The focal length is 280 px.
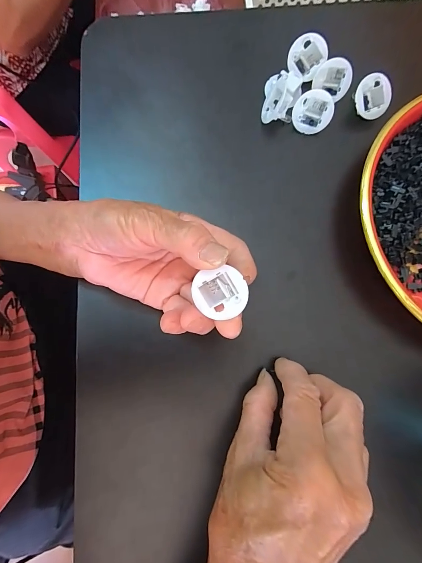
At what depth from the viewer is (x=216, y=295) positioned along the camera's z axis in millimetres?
171

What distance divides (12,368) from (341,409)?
33.7 cm

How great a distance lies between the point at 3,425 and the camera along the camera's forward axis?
301 millimetres

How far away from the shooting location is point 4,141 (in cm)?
76.1

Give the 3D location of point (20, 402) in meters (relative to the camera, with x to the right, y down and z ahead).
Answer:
(-0.214, 0.136, 0.318)

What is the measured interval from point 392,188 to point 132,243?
0.650 ft

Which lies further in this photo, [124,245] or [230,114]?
[230,114]

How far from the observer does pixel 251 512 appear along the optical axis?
139 mm

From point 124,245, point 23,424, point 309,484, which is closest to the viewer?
point 309,484

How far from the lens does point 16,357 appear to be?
329 mm

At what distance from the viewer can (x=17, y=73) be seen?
0.60m

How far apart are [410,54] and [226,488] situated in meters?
0.43

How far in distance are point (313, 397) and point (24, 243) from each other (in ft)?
0.74

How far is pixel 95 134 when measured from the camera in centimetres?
44.0

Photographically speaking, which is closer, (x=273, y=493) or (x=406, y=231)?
(x=273, y=493)

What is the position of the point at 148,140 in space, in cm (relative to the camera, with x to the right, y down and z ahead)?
(-10.0, -22.5, 45.3)

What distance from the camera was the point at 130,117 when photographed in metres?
0.41

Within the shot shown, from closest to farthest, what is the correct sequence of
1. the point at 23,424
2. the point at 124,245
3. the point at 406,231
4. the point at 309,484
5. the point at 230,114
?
the point at 309,484, the point at 124,245, the point at 406,231, the point at 23,424, the point at 230,114

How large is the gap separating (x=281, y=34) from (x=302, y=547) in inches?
16.65

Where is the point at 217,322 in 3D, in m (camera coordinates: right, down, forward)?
(0.004, 0.024, 0.166)

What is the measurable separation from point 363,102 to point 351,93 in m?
0.02

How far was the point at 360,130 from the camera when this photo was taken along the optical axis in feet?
0.85

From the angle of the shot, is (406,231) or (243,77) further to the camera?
(243,77)
